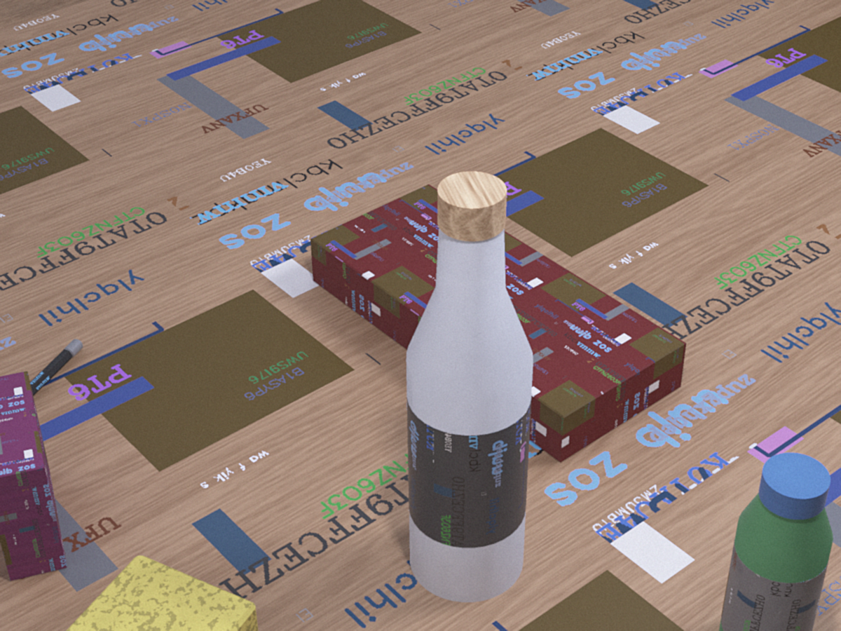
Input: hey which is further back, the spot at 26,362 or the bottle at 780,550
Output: spot at 26,362
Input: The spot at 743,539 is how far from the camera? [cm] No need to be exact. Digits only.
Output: 67
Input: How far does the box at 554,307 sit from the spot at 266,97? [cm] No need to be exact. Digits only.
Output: 39
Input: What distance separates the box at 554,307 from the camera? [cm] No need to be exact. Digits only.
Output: 89
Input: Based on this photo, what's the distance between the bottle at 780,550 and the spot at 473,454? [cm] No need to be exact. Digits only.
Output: 15
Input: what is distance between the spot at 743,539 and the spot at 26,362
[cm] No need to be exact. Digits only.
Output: 47
